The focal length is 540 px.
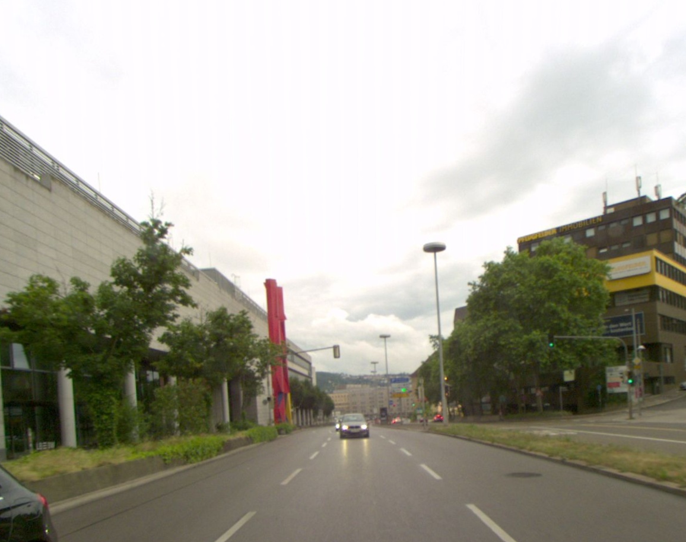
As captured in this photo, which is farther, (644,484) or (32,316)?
(32,316)

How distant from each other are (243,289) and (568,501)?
6890 centimetres

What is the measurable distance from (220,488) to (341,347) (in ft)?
93.9

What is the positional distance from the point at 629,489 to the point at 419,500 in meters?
3.76

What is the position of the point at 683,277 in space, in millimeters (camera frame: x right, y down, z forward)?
(45340, 864, 71824)

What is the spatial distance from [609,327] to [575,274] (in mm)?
16100

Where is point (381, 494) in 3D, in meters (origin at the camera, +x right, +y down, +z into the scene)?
(0.74, 4.07, 9.30)

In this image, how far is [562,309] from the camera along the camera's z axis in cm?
5318

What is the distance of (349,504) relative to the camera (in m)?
8.62

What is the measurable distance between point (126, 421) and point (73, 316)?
429 cm

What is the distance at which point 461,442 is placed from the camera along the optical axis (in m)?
21.4

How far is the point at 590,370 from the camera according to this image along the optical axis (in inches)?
2304

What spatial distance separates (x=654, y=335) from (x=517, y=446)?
54.8 meters

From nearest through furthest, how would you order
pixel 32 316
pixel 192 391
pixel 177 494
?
pixel 177 494, pixel 32 316, pixel 192 391

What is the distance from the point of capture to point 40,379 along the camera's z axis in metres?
27.3

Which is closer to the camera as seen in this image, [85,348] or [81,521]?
[81,521]

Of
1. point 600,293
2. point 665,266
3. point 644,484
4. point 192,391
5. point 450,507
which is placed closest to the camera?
point 450,507

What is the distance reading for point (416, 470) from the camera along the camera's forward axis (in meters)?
12.8

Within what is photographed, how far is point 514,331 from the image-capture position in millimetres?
53775

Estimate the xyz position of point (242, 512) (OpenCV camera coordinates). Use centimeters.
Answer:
(-166, 395, 837)

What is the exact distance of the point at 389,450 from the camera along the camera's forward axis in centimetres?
1888

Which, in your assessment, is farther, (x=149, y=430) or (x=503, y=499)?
(x=149, y=430)

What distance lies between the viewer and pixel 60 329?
1820cm
